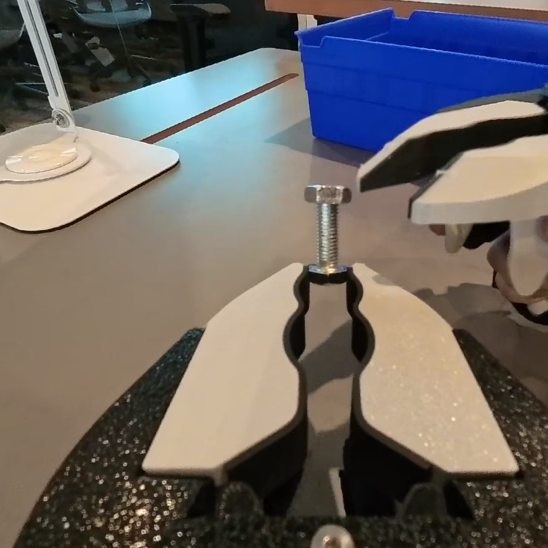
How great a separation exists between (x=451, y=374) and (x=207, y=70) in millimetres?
740

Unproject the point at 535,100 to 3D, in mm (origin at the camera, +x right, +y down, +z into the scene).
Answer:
(114, -75, 148)

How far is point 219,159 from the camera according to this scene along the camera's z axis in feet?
1.35

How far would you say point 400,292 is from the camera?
105 millimetres

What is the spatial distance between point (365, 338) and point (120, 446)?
0.06 m

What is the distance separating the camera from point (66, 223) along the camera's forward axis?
32.6 centimetres

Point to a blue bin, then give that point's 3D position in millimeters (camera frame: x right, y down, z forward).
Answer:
(435,80), at (142, -167, 311)

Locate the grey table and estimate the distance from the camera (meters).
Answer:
(33,330), 0.242 meters

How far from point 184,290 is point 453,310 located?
6.96 inches

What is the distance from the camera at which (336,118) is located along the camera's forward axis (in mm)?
402

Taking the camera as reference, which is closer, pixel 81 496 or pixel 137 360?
pixel 81 496

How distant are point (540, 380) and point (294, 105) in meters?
0.48

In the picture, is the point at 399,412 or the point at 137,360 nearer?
the point at 399,412

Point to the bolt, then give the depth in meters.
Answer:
(327,231), 0.123 meters

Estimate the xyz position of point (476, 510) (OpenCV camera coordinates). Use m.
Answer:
(0.032, 0.038, 0.051)

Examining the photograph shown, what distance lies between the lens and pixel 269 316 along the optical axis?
100 mm

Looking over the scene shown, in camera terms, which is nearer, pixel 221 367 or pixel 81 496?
pixel 81 496

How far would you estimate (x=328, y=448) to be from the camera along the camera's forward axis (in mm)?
163

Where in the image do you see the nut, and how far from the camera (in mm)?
[327,270], 125 mm

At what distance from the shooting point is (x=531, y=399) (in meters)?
0.07

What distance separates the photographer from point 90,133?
1.561ft
